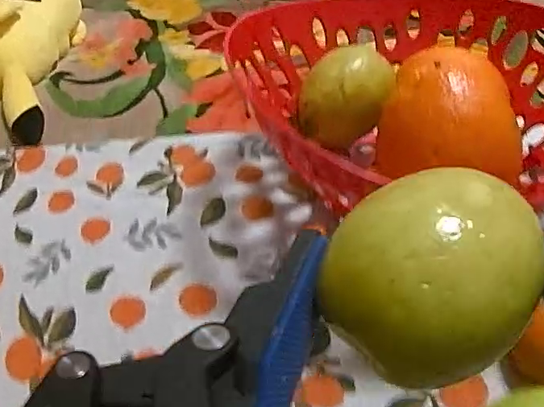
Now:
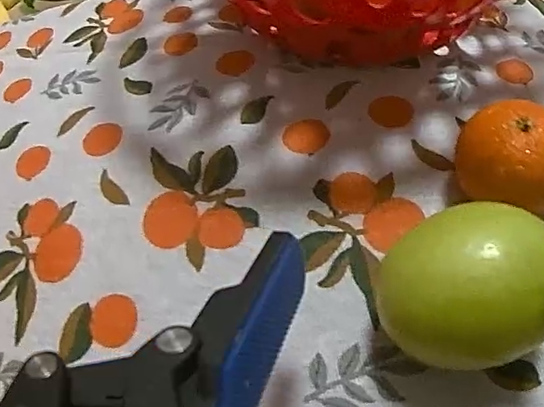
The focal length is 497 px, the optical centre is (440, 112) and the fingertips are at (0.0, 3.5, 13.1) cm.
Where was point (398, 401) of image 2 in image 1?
out of view
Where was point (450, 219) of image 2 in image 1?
[515, 400]
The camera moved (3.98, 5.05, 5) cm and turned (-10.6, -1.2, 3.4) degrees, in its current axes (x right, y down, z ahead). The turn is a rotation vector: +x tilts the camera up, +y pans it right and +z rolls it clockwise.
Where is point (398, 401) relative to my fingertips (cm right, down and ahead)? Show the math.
Match in image 1: out of view, so can't triangulate
Depth ≈ 13.6 cm
Right of the camera ≈ -1.3 cm
Down from the camera ≈ 9.1 cm
Offset = (right, down, depth) - fingertips = (-1.3, 9.1, 13.6) - (0.0, 3.5, 13.1) = (-1.3, 5.6, 0.5) cm
Between the fingers? no
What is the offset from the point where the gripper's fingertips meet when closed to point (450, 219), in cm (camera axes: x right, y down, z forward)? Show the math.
Match in image 1: (515, 400)
Lens distortion: too large to triangulate
Depth ≈ 13.8 cm
Right of the camera = (x - centre x) · depth / focal length = (450 - 440) · 13.8 / 497 = 0.3 cm
Down from the camera = (y - centre y) · depth / focal length = (219 - 112) · 13.8 / 497 = 3.0 cm
Offset = (right, down, depth) - fingertips = (0.3, 3.0, 13.8) - (0.0, 3.5, 13.1) = (0.3, -0.5, 0.7) cm
Between the fingers? maybe
